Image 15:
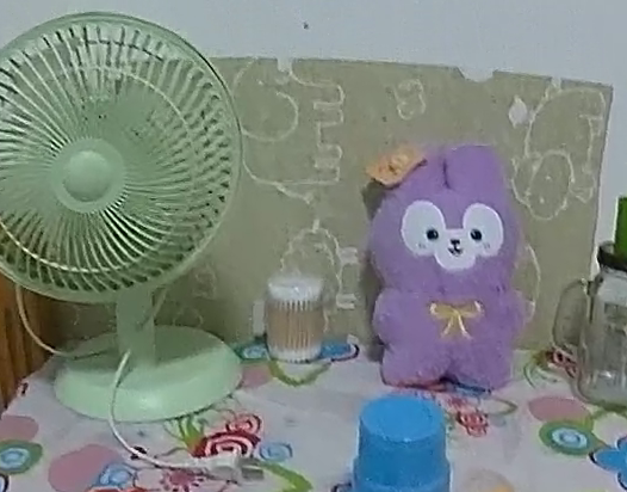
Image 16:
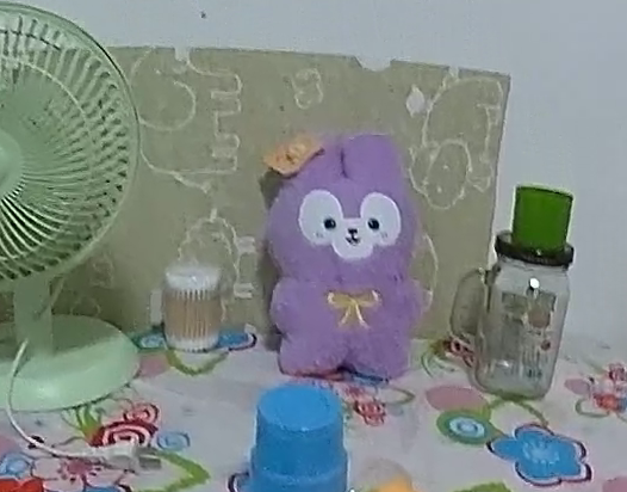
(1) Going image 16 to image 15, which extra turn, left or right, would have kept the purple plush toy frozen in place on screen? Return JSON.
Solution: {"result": "right"}
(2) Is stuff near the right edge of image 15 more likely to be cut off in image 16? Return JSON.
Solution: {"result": "no"}
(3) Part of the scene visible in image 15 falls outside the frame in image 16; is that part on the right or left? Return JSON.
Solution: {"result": "left"}
